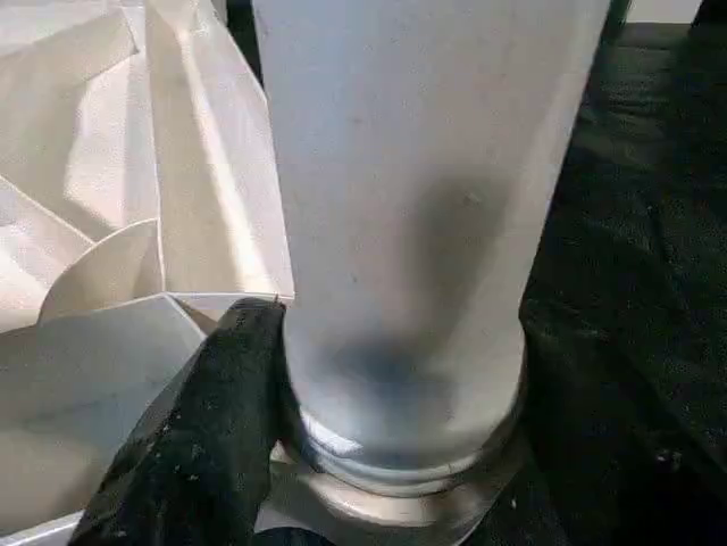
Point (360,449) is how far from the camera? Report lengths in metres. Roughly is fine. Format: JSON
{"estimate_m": 0.08}

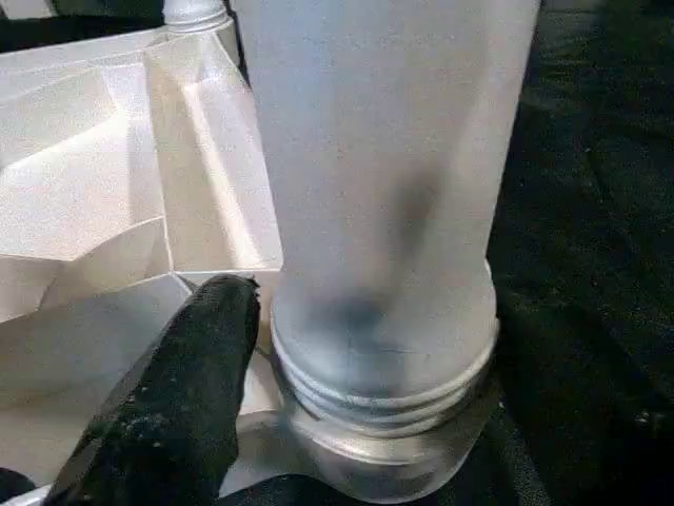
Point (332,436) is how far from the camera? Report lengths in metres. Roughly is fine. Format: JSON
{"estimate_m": 0.09}

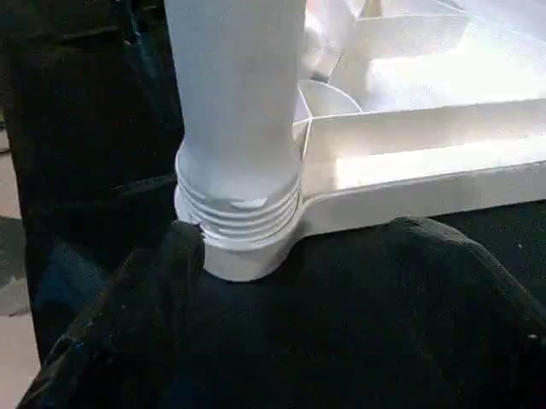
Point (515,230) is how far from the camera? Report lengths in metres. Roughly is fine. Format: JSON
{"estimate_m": 0.19}

